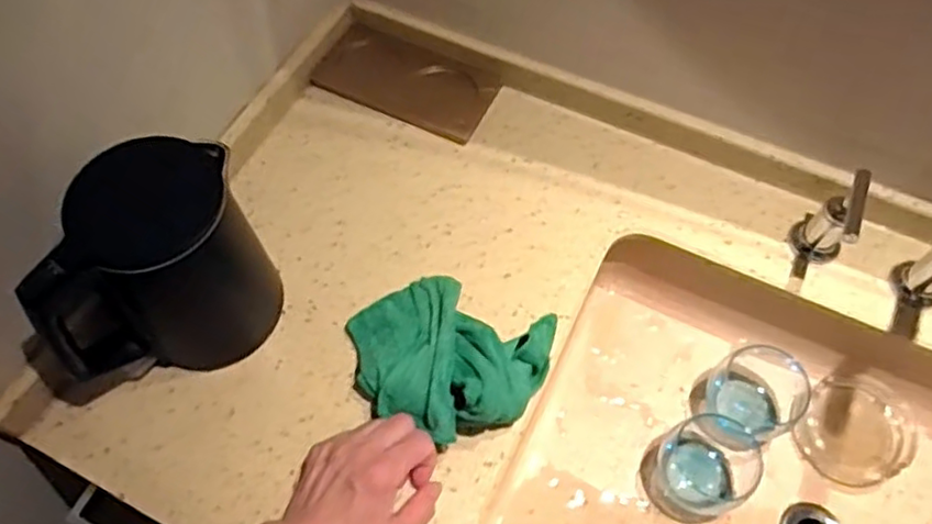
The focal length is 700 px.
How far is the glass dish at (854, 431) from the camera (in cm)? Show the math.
Edge pixels: (791, 433), (917, 432)
Real span ≈ 12.8 cm
Span in the image = sqrt((917 - 791)^2 + (433 - 432)^2) = 126 px
Depth = focal length * real span / span in the image = 700 * 12.8 / 126 = 71.1 cm
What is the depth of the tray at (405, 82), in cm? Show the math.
Edge pixels: (329, 51), (486, 113)
Real span ≈ 19.5 cm
Span in the image = sqrt((486 - 329)^2 + (113 - 51)^2) = 169 px
Depth = focal length * real span / span in the image = 700 * 19.5 / 169 = 80.8 cm
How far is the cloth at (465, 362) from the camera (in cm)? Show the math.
Edge pixels: (345, 330), (557, 330)
Real span ≈ 18.5 cm
Span in the image = 557 - 345 = 212 px
Depth = focal length * real span / span in the image = 700 * 18.5 / 212 = 61.1 cm
